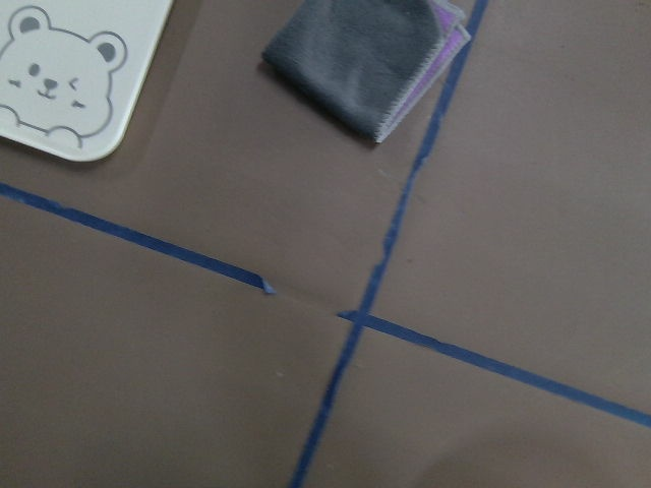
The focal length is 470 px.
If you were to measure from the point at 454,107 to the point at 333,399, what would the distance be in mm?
260

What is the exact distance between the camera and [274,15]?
39.0 centimetres

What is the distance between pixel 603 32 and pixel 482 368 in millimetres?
298

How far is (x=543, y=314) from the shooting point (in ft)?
1.267

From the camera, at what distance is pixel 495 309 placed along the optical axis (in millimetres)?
386

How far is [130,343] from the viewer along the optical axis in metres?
0.383

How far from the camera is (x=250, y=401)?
38.3cm

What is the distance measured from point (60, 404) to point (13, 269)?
11.6cm

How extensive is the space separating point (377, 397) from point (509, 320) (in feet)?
0.408

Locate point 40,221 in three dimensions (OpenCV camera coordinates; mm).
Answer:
(-235, -18, 384)

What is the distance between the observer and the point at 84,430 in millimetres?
381

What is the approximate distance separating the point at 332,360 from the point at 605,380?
0.226 meters

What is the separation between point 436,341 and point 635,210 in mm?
197

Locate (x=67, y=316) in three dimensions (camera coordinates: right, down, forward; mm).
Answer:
(-211, 61, 383)

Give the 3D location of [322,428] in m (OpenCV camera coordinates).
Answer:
(-0.003, 0.151, 0.383)

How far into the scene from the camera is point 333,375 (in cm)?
38.4

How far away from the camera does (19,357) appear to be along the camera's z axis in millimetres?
382

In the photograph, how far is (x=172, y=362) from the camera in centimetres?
38.3
